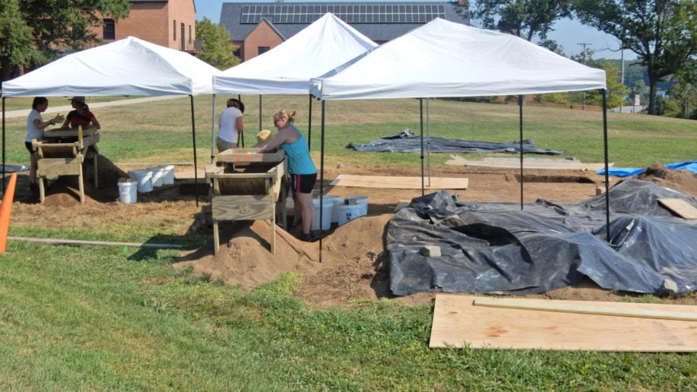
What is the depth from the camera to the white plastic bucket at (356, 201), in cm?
1057.8
